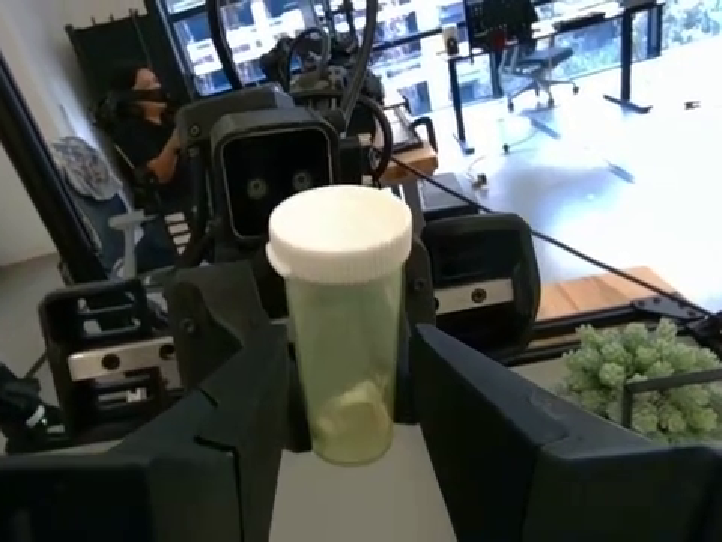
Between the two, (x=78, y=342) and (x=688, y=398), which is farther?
(x=688, y=398)

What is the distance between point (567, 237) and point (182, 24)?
3.310 m

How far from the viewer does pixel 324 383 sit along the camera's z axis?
100 millimetres

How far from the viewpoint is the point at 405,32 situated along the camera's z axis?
14.265 feet

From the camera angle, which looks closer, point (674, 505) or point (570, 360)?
point (674, 505)

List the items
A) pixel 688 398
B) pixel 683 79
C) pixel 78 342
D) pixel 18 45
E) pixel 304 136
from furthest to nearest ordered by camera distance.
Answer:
1. pixel 683 79
2. pixel 18 45
3. pixel 688 398
4. pixel 304 136
5. pixel 78 342

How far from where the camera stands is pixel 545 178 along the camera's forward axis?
12.403 ft

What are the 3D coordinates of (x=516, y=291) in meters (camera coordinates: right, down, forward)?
(0.063, 0.008, 0.206)

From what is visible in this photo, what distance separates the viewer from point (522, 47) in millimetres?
4562

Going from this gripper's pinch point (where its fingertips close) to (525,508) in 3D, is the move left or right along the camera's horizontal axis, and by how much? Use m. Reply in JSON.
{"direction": "right", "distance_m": 0.023}

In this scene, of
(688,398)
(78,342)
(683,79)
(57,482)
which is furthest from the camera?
(683,79)

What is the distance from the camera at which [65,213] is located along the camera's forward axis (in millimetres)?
526

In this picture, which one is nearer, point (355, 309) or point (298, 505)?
point (355, 309)

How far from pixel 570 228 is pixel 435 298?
10.349 feet

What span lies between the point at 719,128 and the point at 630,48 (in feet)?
4.175

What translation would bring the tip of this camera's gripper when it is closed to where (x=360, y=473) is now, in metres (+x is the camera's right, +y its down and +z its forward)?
(-0.001, 0.219, 0.463)

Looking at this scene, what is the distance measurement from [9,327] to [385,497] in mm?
3344

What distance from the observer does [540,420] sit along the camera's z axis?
6.8cm

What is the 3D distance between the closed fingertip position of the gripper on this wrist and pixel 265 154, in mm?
108

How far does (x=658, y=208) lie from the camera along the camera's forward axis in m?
3.064

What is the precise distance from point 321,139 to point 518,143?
185.35 inches

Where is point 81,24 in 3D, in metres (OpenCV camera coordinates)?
(-2.439, -2.157, 4.000)

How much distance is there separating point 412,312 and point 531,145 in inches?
182.07

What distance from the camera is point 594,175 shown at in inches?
143.23

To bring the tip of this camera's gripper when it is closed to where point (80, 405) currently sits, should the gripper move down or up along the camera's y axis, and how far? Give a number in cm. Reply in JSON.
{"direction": "down", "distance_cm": 3.0}

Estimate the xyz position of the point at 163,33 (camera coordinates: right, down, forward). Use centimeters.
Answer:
(-162.4, -194.8, 383.3)

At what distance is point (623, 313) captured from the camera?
69.5 centimetres
